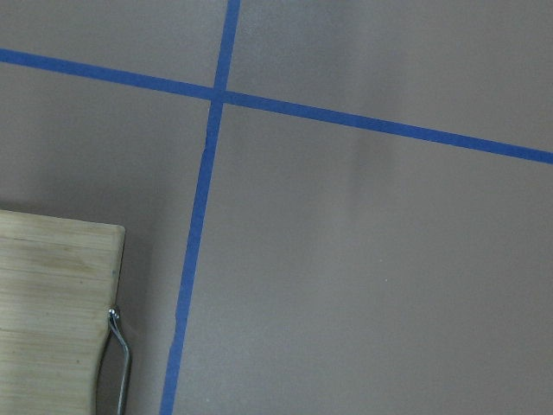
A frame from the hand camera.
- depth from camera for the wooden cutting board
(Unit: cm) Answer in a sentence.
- Along the camera's viewing axis, the wooden cutting board is 29.7 centimetres out.
